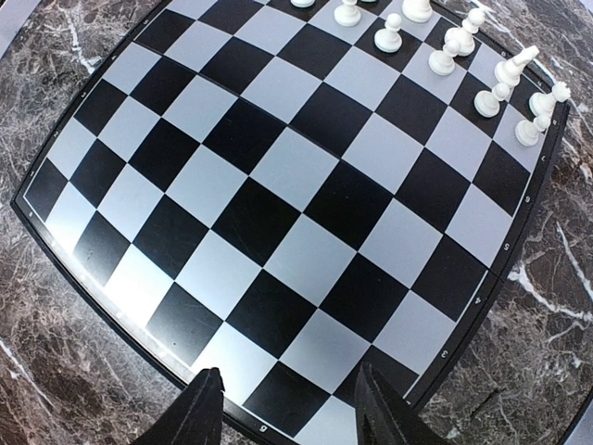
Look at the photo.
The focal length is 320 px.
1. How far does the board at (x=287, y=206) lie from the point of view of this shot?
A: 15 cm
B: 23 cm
A
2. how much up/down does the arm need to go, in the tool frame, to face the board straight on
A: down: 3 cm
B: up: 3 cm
B
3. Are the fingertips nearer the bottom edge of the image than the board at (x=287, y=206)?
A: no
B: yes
B
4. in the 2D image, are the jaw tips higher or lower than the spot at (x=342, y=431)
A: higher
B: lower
A
